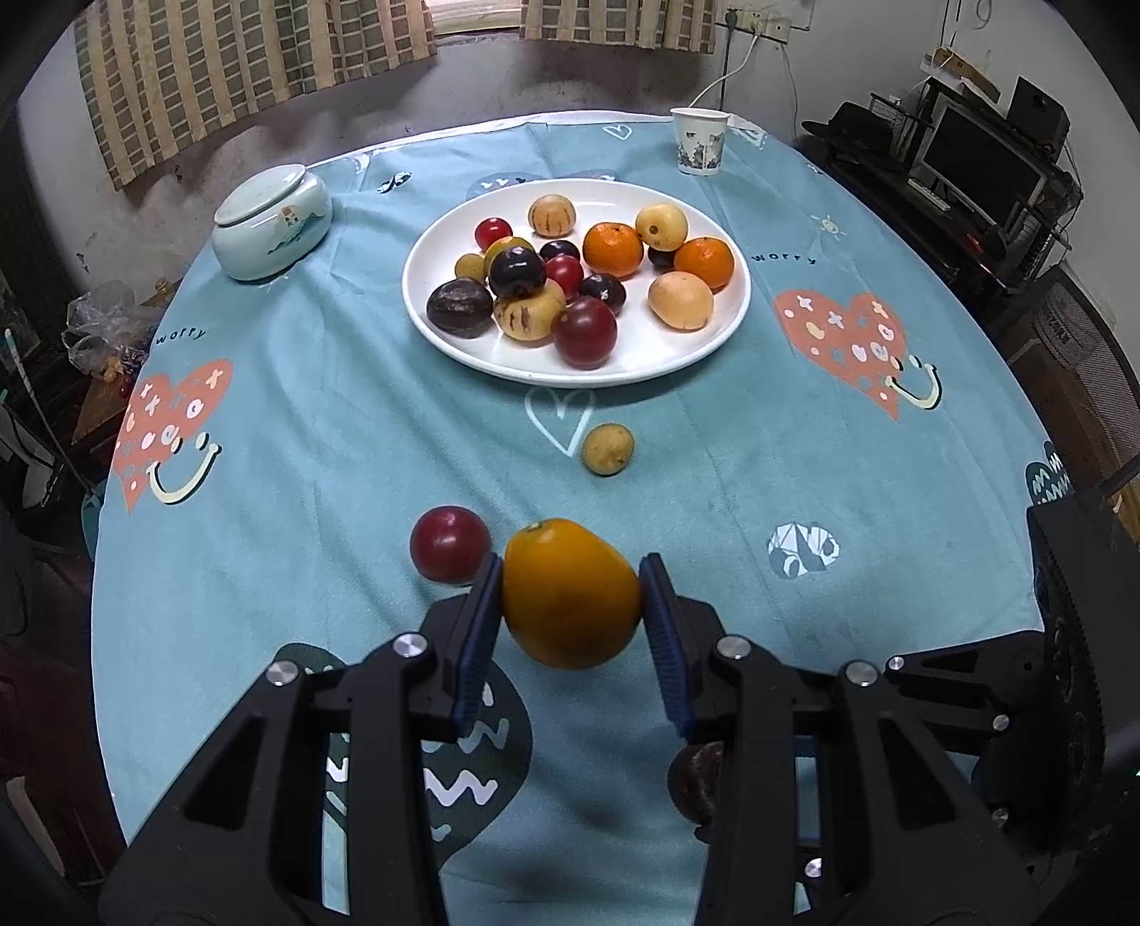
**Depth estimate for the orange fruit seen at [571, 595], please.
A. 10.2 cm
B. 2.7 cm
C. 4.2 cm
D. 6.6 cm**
A

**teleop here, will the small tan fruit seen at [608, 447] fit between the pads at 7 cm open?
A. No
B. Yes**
B

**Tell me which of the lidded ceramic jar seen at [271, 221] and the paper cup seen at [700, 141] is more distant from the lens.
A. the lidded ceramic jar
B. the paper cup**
B

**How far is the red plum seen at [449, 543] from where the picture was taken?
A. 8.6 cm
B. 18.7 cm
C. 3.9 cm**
B

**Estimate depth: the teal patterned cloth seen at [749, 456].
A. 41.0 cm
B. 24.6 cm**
B

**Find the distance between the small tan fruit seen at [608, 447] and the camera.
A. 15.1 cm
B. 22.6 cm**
B

